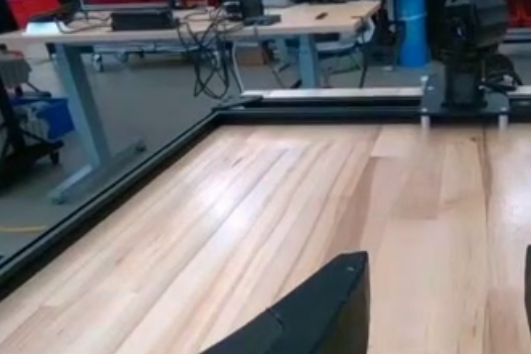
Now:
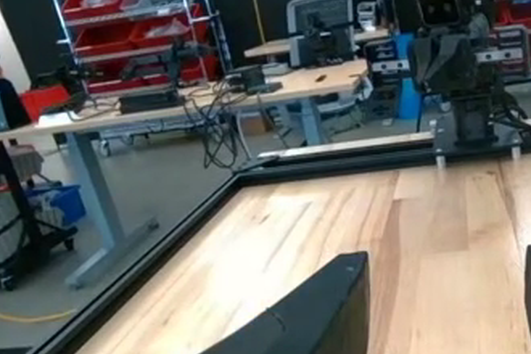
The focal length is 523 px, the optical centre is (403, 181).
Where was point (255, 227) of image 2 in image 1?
[226, 170]
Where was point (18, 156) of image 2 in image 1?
[4, 63]
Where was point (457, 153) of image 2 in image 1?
[443, 115]
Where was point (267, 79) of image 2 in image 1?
[267, 11]
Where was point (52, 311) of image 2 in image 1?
[32, 223]
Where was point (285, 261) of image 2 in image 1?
[251, 210]
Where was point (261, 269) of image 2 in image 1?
[225, 215]
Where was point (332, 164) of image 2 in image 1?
[314, 112]
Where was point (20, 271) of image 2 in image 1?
[2, 179]
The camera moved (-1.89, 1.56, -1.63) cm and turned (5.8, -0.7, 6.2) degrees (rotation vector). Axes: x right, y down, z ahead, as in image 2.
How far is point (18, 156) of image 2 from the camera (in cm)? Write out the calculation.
In image 1: (4, 63)
Lens distortion: too large to triangulate
Estimated depth ~ 281.2 cm
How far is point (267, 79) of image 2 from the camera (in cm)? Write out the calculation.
In image 1: (267, 11)
Lens distortion: small
Corrected for the turn = (267, 11) rotated by (-5.8, 0.7, -6.2) degrees = (263, 83)
Shift in x = 263 - 267 = -4 px, too small to triangulate
Estimated depth ~ 240.9 cm
